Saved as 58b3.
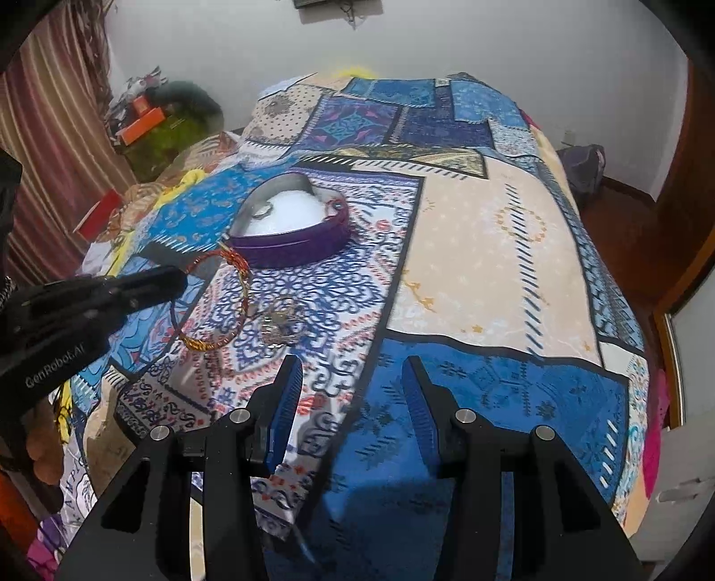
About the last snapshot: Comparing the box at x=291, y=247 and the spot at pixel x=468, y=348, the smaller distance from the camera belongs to the spot at pixel x=468, y=348.
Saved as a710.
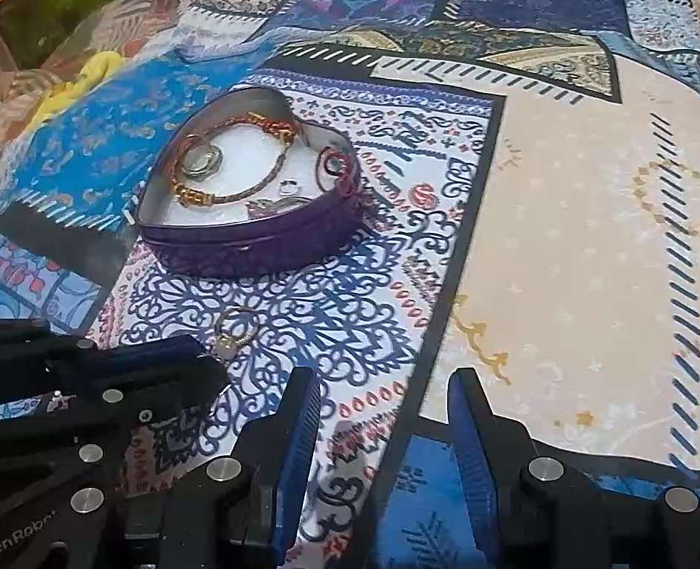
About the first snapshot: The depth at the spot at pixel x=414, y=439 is 114 mm.
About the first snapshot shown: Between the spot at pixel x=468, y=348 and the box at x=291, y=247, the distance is 146 mm.
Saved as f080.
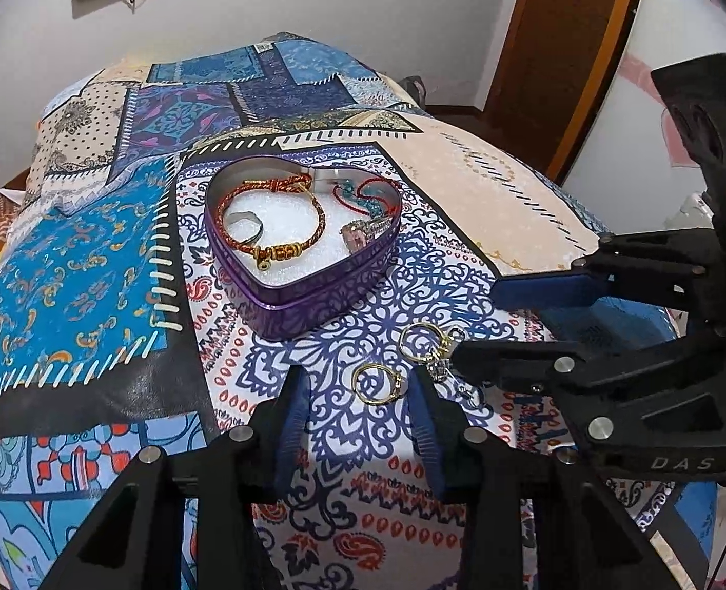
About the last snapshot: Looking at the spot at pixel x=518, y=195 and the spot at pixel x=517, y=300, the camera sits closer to the spot at pixel x=517, y=300.
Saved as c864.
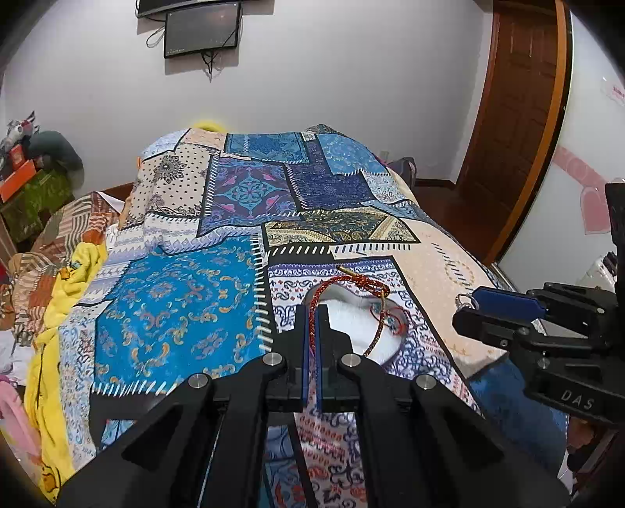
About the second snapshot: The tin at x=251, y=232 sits 180 mm from the camera.
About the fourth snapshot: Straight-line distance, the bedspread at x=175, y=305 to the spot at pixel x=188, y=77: 1330 mm.
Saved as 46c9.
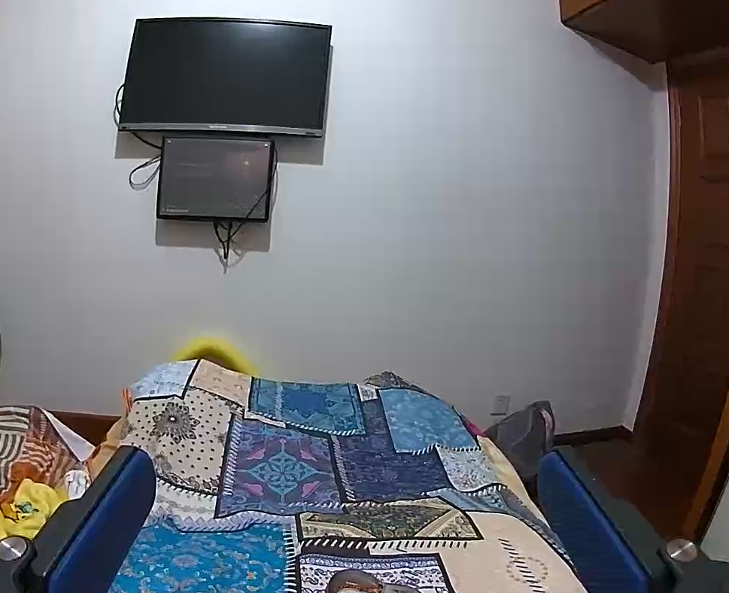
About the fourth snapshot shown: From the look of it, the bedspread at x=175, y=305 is 224 mm from the camera.
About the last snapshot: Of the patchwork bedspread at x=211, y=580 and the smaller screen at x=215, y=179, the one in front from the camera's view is the patchwork bedspread.
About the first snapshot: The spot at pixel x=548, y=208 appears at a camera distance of 237 mm.
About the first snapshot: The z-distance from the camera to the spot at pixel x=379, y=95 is 612 mm.
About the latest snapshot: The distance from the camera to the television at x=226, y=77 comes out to 1447 mm.
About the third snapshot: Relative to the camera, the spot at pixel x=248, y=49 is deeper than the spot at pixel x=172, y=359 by 428 mm.
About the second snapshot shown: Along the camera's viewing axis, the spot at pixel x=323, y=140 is 211 mm out.
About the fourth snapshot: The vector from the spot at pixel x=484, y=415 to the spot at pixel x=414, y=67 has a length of 1848 mm.
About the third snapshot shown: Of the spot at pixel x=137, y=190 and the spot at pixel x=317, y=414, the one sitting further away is the spot at pixel x=137, y=190.
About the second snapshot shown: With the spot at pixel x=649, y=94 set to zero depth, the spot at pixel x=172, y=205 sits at -44 mm.
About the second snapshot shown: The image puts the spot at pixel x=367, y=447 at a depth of 146 mm.
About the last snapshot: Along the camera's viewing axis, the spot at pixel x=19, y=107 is 1324 mm out.
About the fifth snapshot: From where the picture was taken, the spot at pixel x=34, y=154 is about 1373 mm away.
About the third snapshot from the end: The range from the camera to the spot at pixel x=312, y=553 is 84 mm.
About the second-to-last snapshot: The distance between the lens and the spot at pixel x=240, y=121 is 1206 mm.
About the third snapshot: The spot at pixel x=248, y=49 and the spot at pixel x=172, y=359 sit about 777 mm from each other.
